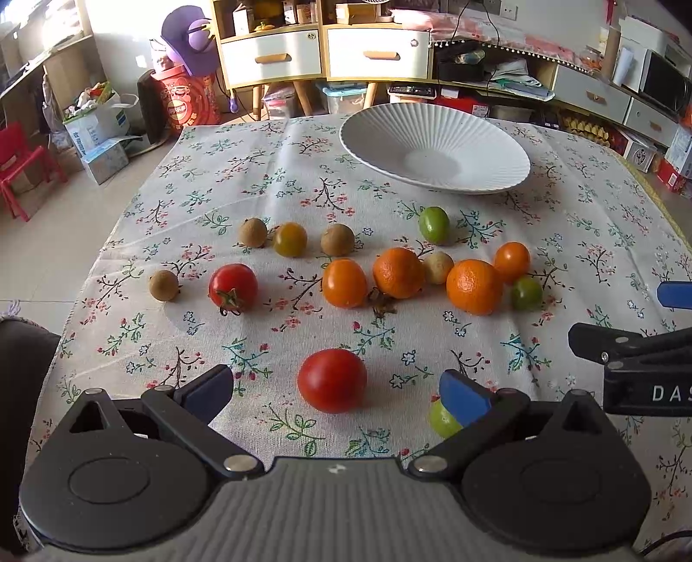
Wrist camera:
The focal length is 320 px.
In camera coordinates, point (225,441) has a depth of 68 millimetres.
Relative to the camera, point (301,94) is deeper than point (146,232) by 758 millimetres.
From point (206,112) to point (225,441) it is 1430 millimetres.
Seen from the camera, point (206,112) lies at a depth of 1125 millimetres.
